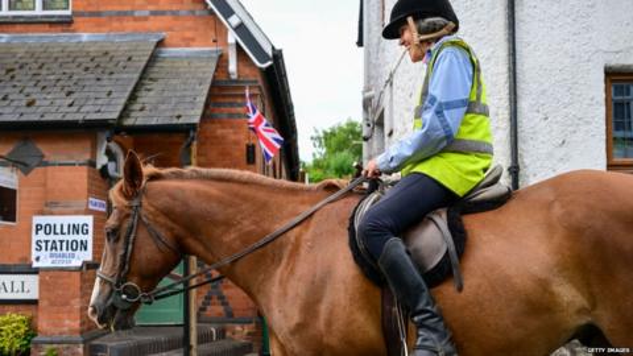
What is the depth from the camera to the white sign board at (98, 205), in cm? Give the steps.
Opposite edges: (87, 204), (107, 204)
Physical size parallel to the image plane ≈ 27.7 cm
Size in the image = 107 - 87 = 20 px
Focal length ≈ 640 px
Depth = focal length · physical size / size in the image = 640 · 27.7 / 20 = 886.4 cm
